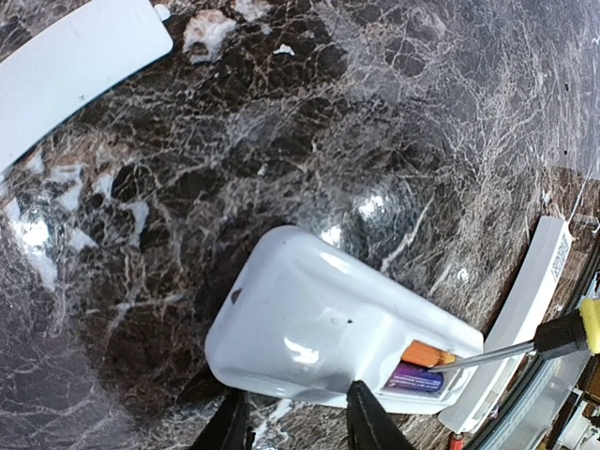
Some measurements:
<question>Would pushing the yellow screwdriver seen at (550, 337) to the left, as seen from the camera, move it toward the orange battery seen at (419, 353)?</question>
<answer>yes</answer>
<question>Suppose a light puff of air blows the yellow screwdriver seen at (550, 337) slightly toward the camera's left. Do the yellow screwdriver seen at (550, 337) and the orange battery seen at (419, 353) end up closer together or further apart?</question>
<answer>closer together</answer>
